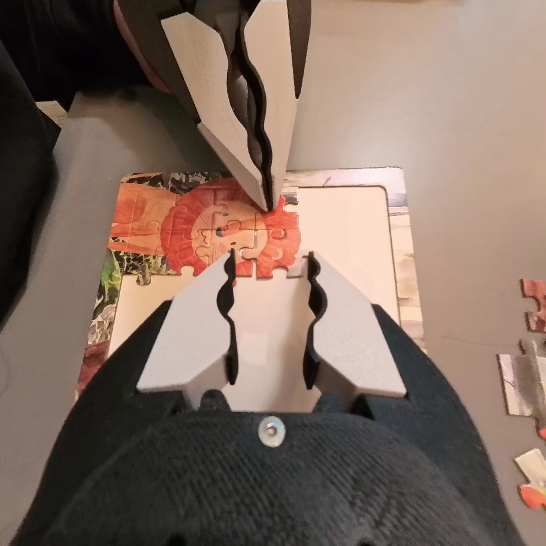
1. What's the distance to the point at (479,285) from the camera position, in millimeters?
144 mm
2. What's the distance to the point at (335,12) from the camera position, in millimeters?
211 mm
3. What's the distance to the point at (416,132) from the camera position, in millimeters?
174 mm
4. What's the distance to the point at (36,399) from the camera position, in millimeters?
148 mm
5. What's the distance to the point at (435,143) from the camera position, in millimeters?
170 mm
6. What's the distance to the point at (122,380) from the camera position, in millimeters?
64 mm
